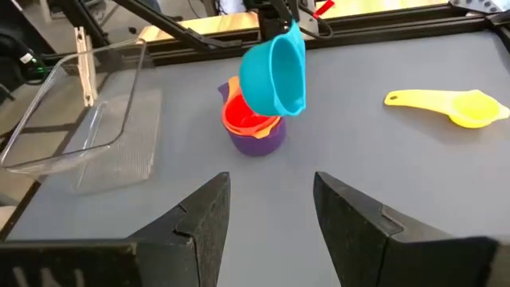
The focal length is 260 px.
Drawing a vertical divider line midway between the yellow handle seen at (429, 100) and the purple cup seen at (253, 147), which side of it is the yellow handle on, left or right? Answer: right
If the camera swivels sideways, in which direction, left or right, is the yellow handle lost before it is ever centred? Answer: left
